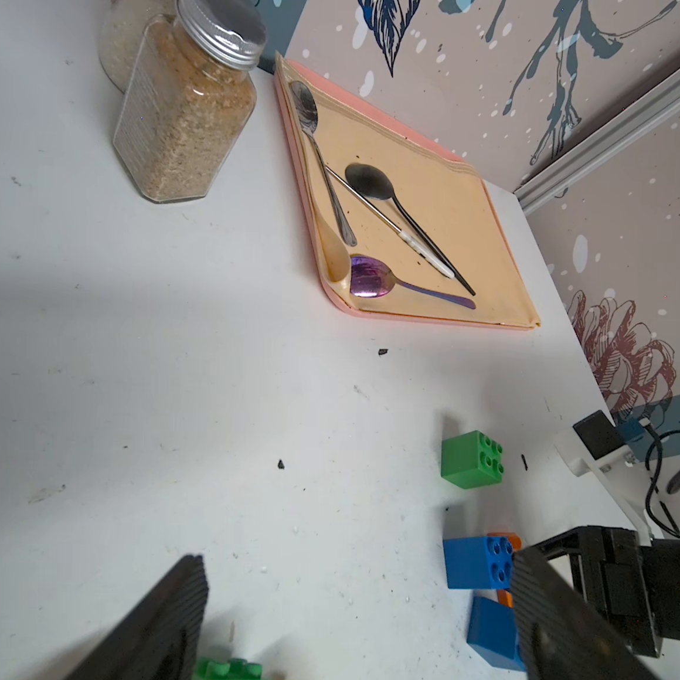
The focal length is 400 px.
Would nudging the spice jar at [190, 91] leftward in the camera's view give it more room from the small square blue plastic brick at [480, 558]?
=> yes
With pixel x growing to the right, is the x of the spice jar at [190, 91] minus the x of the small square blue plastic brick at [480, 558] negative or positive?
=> negative
